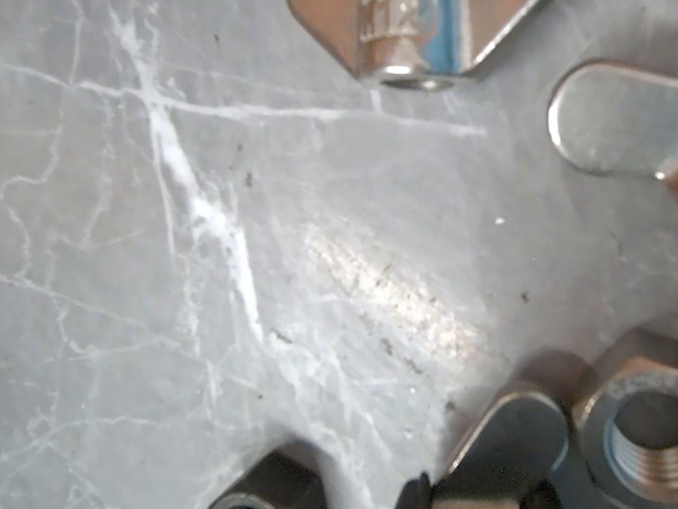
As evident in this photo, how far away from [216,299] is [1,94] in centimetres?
6.9

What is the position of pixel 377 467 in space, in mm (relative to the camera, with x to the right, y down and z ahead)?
(9, 41, 113)

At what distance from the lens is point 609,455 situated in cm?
7.8

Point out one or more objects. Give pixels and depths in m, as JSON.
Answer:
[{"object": "silver wing nut", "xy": [512, 428], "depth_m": 0.087}]

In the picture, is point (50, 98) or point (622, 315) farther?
point (50, 98)

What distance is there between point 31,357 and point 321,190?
0.092 m

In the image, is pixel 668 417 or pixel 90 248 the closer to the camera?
pixel 668 417

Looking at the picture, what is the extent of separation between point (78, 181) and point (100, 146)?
10 mm

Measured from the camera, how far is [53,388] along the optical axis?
15.4 centimetres

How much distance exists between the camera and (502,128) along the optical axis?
86 mm

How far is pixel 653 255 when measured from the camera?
78 millimetres

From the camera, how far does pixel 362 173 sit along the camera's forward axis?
0.332 ft

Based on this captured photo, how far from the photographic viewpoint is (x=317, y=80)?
0.335ft

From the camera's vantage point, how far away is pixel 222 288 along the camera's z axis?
0.403ft

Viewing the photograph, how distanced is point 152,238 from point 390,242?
0.185 ft

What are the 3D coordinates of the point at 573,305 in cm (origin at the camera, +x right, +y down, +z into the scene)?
(4.2, 0.9, 8.6)

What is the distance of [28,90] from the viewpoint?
0.453 feet
